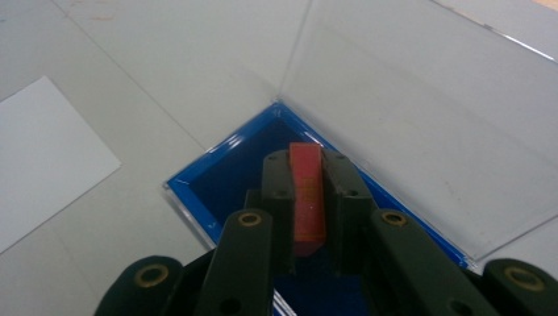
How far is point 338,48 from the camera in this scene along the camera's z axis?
22.4cm

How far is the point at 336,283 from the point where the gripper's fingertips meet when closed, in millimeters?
54

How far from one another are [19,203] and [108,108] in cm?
7.6

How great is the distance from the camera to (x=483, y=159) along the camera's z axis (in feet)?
0.577

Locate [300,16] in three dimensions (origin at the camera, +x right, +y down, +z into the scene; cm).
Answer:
(2.0, -12.2, 24.4)

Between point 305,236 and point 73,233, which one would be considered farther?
point 73,233

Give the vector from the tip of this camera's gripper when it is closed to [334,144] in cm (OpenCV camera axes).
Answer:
(2.7, -1.7, 7.0)

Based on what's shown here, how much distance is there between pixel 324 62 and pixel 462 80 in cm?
10.1

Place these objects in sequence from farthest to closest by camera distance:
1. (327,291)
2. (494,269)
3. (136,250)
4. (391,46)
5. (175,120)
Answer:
(391,46) → (175,120) → (136,250) → (327,291) → (494,269)

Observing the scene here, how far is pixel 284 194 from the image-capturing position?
8.0 cm

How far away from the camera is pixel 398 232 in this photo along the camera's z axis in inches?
2.62

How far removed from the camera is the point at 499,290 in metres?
0.054

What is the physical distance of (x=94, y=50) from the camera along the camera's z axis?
225 millimetres

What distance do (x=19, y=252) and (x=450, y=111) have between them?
0.891 feet

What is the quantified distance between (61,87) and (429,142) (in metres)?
0.259

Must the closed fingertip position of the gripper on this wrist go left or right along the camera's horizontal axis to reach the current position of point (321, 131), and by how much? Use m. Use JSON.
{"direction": "right", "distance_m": 0.020}

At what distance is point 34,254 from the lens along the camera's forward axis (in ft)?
0.492

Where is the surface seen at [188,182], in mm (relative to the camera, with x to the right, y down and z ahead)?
(-47, 13, 153)

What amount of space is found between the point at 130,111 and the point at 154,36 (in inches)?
3.04

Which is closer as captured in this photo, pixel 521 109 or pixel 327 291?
pixel 327 291

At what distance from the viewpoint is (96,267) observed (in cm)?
14.7

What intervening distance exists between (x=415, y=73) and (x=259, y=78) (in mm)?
115

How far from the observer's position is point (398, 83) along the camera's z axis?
0.675 feet

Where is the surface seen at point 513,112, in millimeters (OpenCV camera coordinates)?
(161, -31, 193)

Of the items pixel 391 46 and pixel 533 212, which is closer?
pixel 533 212

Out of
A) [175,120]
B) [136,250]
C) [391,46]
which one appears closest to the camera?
[136,250]

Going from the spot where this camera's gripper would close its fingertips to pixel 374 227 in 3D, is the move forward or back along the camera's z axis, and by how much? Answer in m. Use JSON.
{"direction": "back", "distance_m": 0.043}
